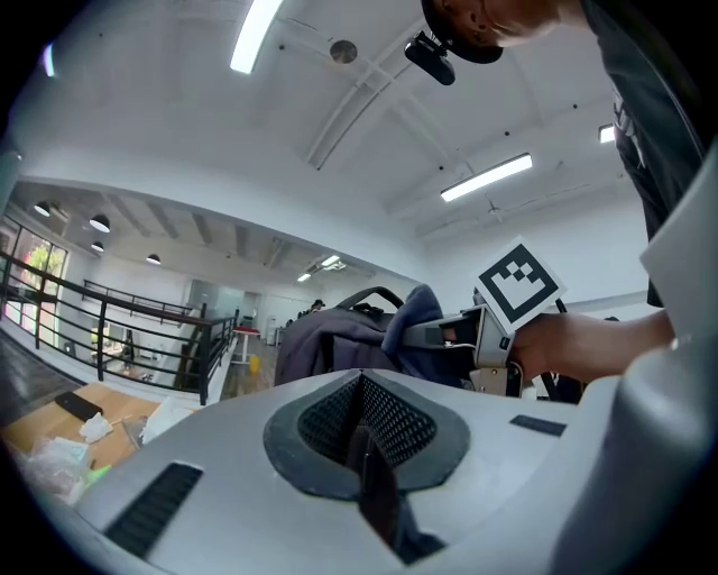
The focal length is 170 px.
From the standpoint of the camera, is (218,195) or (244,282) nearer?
(218,195)

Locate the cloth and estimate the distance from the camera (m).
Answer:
[416,315], 0.200 m

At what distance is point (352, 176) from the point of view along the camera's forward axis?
2497mm

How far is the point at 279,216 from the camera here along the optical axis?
192.1cm

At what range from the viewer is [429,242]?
3696mm

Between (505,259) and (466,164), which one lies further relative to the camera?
(466,164)

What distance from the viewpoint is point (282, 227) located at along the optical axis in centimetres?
192.5

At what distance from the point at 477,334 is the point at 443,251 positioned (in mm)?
3799

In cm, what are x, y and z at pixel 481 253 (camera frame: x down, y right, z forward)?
(-64.5, 233.0, 279.8)

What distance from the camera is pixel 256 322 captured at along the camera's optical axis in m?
4.62

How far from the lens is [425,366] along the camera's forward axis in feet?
0.61

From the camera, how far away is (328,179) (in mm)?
2396

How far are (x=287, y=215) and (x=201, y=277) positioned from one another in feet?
13.71

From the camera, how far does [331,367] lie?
0.16 meters

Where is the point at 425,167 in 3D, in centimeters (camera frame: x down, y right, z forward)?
(-182.1, 101.1, 218.5)

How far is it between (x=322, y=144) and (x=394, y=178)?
1.23 metres

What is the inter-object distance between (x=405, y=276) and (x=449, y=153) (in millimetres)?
2179

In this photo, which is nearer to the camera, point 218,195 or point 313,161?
point 218,195

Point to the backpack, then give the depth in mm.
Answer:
(325, 337), 177 mm
